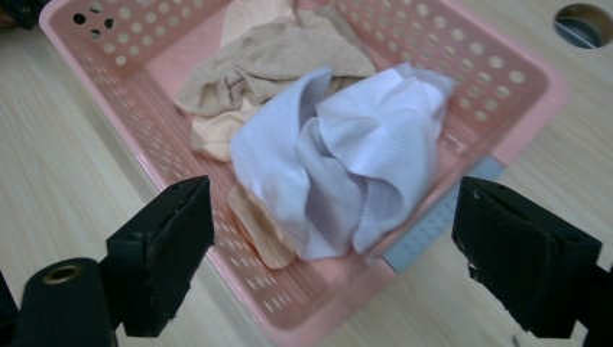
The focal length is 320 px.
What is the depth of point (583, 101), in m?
0.253
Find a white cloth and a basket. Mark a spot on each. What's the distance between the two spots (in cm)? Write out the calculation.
White cloth: pixel (334, 159), depth ≈ 21.4 cm
Basket: pixel (133, 44), depth ≈ 28.2 cm
Gap in the image plane ≈ 20.6 cm
Depth gap = 28.2 − 21.4 = 6.8 cm
Distance = √(gap in the image plane² + depth gap²) = √(20.6² + 6.8²) = 21.7 cm
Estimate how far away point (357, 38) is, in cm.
27.5
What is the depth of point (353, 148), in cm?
21.9
